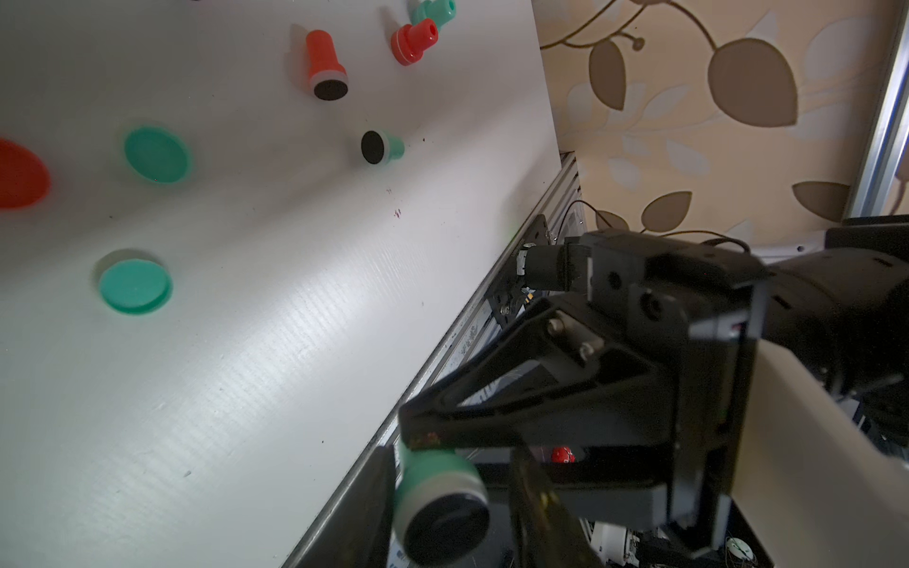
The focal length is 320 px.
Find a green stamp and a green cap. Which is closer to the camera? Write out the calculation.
Green stamp: at (440, 497), depth ≈ 8.6 cm
Green cap: at (136, 287), depth ≈ 16.0 cm
Compare the depths: 8.6 < 16.0
Answer: green stamp
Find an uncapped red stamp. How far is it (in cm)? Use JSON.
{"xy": [327, 63], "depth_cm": 21.3}
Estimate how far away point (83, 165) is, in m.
0.145
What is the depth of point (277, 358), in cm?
21.6
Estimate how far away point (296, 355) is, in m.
0.226
